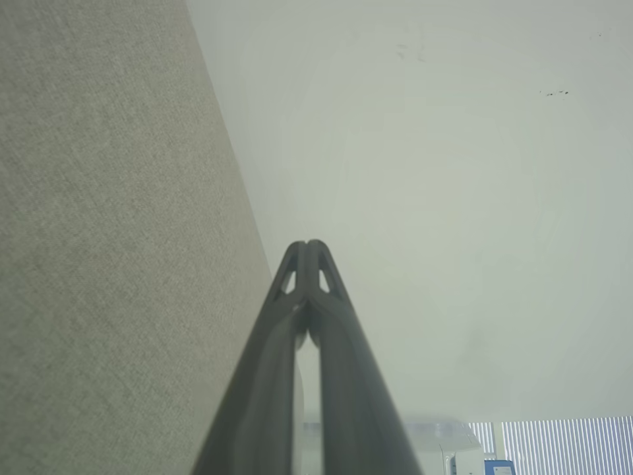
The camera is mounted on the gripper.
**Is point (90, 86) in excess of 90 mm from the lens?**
yes

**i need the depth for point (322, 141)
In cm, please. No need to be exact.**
The depth is 59 cm.

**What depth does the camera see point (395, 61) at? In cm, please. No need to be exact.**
It's 51 cm away.

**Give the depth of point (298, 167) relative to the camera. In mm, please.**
Depth: 621 mm.

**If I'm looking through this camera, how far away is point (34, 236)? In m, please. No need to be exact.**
The depth is 0.14 m.

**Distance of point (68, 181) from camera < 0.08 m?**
no

